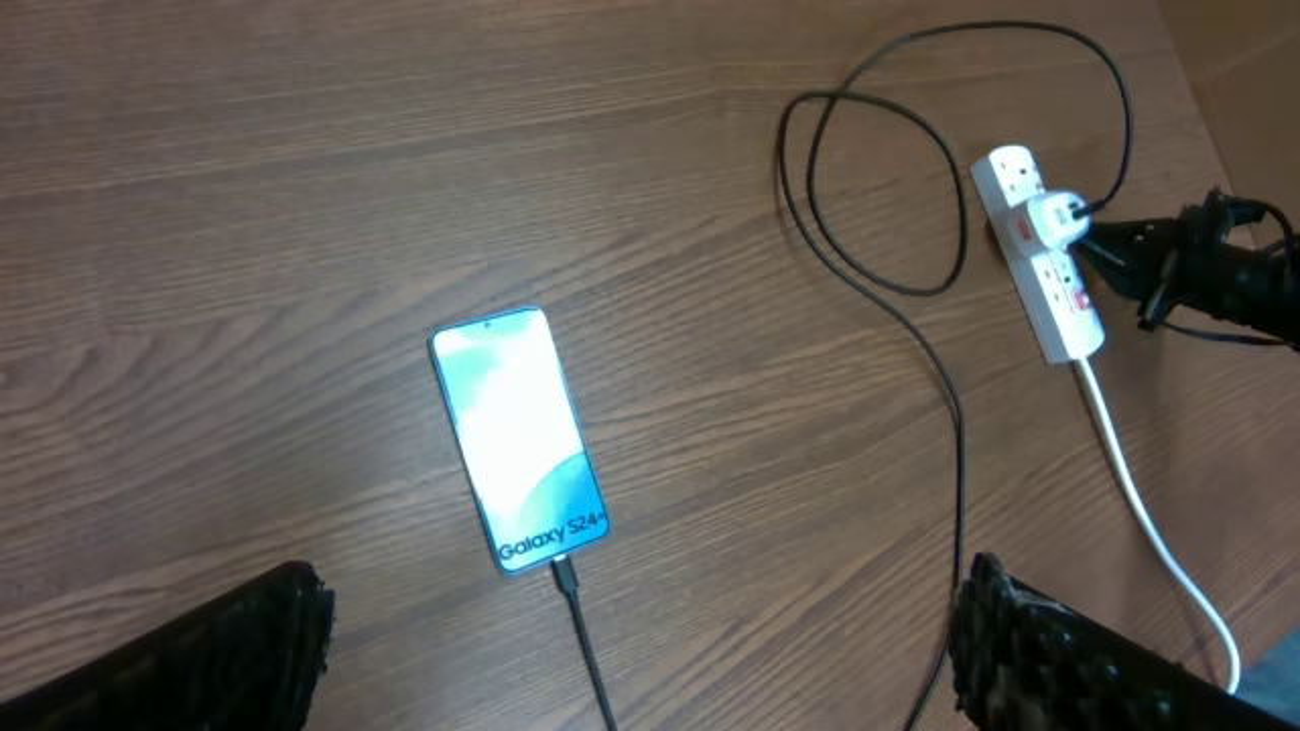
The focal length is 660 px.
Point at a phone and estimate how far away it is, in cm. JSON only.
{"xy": [508, 396], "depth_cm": 42.0}
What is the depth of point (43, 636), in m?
0.324
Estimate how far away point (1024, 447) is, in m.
0.585
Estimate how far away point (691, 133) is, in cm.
51.7
